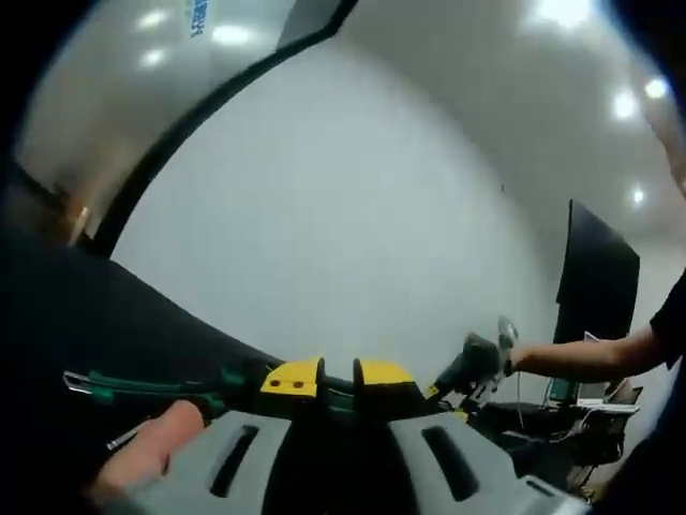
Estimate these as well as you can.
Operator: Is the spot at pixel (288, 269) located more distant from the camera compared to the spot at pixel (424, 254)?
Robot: no
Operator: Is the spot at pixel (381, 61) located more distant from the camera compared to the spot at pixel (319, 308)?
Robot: yes
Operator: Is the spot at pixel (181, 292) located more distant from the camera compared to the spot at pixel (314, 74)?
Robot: no
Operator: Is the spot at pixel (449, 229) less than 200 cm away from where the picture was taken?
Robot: yes
